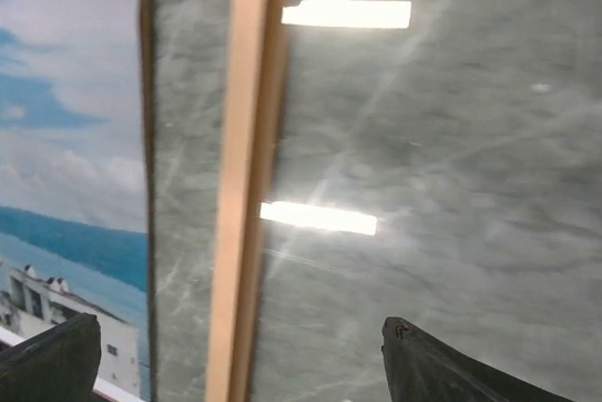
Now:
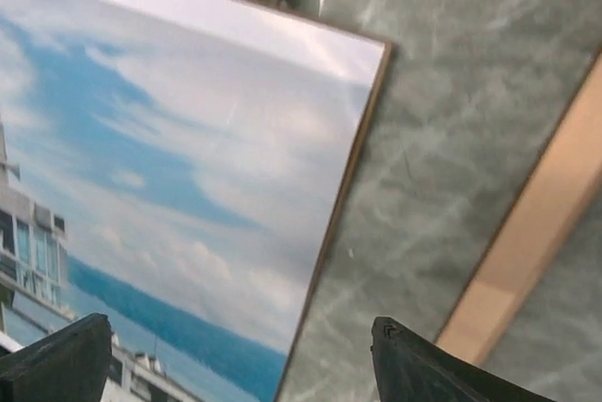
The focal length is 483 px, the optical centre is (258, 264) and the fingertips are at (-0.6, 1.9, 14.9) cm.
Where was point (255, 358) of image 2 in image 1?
[127, 247]
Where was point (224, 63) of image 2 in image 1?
out of view
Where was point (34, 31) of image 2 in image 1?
out of view
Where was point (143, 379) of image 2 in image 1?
[57, 304]
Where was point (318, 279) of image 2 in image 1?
[152, 156]
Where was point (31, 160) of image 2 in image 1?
out of view
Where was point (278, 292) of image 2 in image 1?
[127, 175]
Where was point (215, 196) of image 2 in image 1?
[70, 104]
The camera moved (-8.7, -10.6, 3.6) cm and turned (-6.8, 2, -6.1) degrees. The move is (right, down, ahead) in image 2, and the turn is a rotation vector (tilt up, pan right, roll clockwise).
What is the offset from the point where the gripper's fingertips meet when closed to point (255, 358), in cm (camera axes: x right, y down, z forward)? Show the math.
Same point in image 1: (127, 247)
Lens distortion: small
Corrected for the turn = (127, 247) rotated by (6.8, -2, 6.1) degrees = (113, 174)
Disparity in y = 174 - 358 = -184 px
Pixels from centre = 174 - 264 = -90 px
Depth = (focal length * move down - pixels from centre * move ahead) / disparity = (483 * (-10.6) - (-90) * 3.6) / (-184) = (-5119.8 - (-324)) / (-184) = -4795.8 / (-184) = 26.1 cm
Right of the camera = (x - centre x) * depth / focal length = (255 - 258) * 26.1 / 483 = -0.2 cm
Down from the camera = (y - centre y) * depth / focal length = (358 - 264) * 26.1 / 483 = 5.1 cm
From the fingertips = (right, down, depth) - fingertips = (-0.2, 5.1, 26.1) - (-0.6, 1.9, 14.9) = (0.4, 3.2, 11.2) cm
Between the fingers? no
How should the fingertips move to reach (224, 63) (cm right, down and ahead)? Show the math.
Same point in image 1: out of view, so can't triangulate
Depth ≈ 19.8 cm
Right of the camera = (x - centre x) * depth / focal length = (224 - 258) * 19.8 / 483 = -1.4 cm
Down from the camera = (y - centre y) * depth / focal length = (63 - 264) * 19.8 / 483 = -8.2 cm
From the fingertips = (right, down, depth) - fingertips = (-1.4, -8.2, 19.8) - (-0.6, 1.9, 14.9) = (-0.8, -10.1, 4.9) cm
Between the fingers? no
